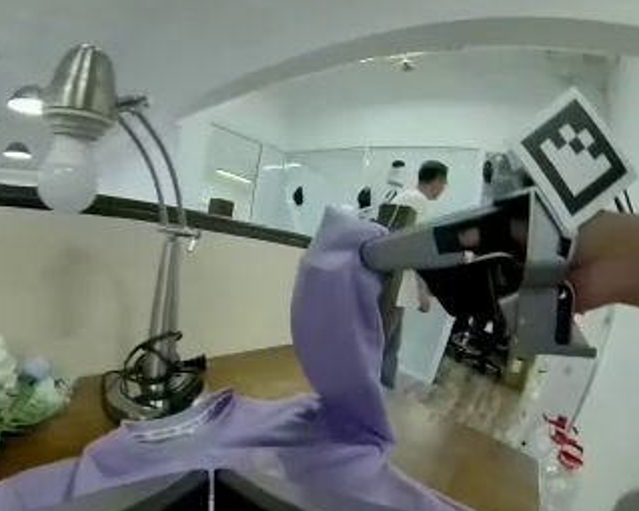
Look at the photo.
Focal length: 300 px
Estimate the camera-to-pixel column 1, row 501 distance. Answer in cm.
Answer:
8.7
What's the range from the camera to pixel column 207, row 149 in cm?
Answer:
338.3
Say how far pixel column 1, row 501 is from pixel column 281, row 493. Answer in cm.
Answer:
23.5
